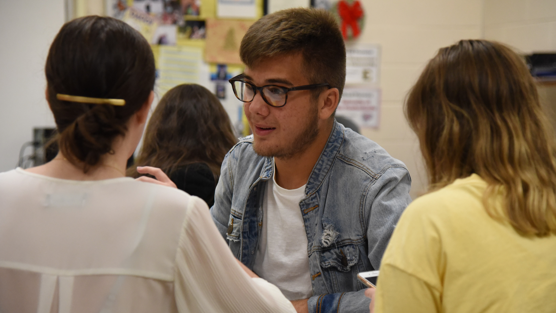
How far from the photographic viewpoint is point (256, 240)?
1.44 meters

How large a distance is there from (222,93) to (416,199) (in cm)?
252

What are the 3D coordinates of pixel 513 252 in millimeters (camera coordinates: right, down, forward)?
(384, 156, 753)

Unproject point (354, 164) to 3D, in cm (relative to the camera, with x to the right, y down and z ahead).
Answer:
(23, 2, 137)

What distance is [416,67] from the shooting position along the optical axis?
3.42 meters

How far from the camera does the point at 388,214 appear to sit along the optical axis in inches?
48.4

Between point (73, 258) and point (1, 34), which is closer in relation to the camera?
point (73, 258)

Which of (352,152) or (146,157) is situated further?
(146,157)

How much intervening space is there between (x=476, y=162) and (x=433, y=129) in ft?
0.34

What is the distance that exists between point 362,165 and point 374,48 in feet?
7.18

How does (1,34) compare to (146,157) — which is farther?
(1,34)

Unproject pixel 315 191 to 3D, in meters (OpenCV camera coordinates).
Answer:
(0.11, 0.10, 1.38)

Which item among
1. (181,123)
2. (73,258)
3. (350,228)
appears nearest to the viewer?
(73,258)

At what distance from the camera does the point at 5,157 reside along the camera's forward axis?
111 inches

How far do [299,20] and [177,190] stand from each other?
74 cm

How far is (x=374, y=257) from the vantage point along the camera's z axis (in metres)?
1.24

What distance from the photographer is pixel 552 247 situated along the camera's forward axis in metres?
0.76

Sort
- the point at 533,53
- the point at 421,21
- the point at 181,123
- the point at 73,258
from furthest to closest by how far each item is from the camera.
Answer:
the point at 421,21
the point at 533,53
the point at 181,123
the point at 73,258

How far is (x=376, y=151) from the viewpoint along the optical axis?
1.38 metres

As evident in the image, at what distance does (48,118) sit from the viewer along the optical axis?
9.48 ft

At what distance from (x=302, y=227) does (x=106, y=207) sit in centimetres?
70

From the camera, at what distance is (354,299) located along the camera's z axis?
49.3 inches

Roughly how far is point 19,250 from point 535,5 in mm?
3144
